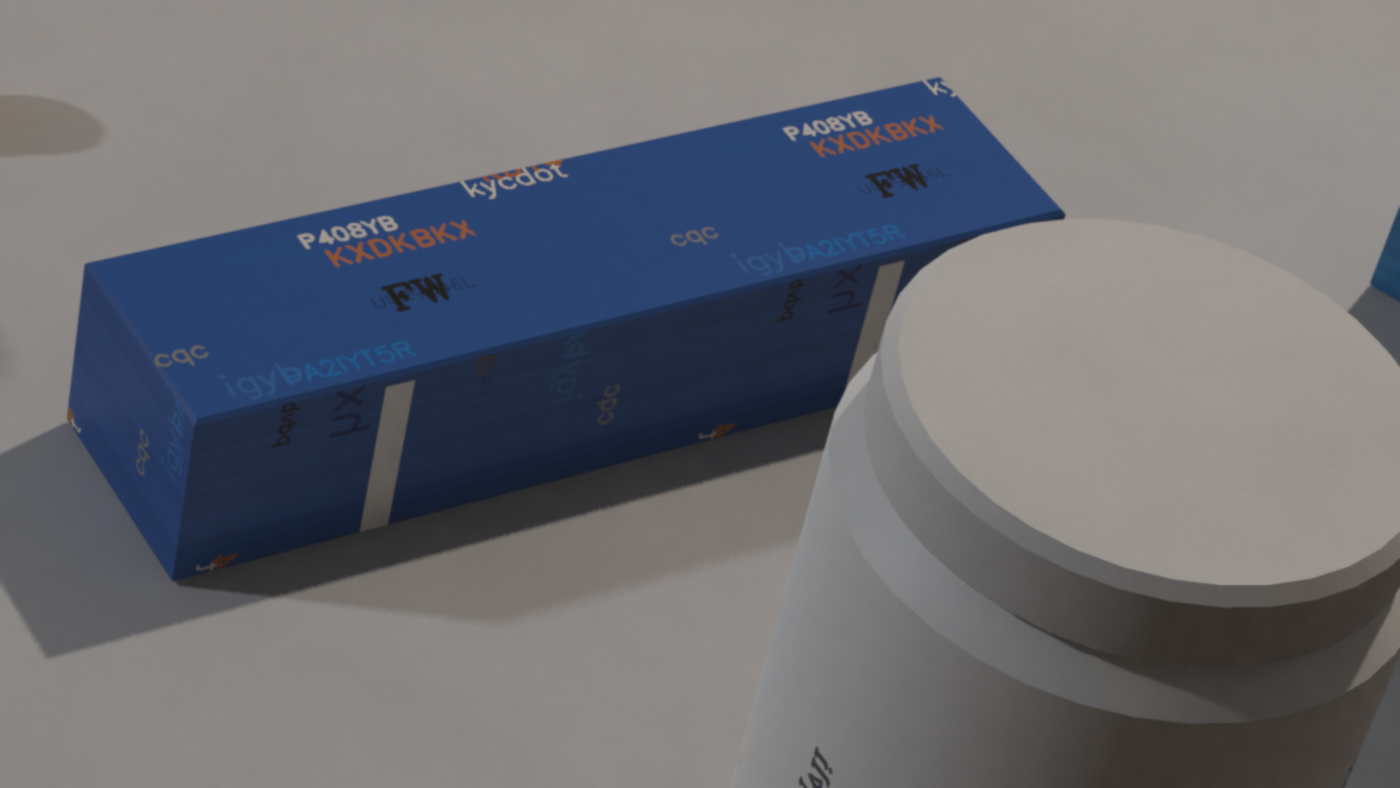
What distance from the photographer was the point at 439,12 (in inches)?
32.86

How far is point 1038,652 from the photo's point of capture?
0.527m

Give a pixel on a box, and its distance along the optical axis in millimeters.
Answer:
(519, 321), 706 millimeters

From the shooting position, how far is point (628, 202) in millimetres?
737

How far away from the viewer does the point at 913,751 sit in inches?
21.43

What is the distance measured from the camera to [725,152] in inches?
29.69

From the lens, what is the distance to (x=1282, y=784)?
54.4 centimetres

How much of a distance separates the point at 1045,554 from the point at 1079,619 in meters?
0.010

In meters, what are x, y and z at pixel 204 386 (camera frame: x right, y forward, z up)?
(-0.083, 0.678, 0.001)

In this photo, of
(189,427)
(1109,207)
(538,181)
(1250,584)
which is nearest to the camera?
(1250,584)

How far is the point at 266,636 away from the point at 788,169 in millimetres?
138

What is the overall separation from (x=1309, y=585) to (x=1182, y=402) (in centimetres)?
3.5

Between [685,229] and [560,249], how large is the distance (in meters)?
0.025

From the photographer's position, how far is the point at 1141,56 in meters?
0.871

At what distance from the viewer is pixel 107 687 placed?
0.675m

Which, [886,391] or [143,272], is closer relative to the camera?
[886,391]

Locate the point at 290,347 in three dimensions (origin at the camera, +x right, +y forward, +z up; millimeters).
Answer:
(-70, 690, 8)
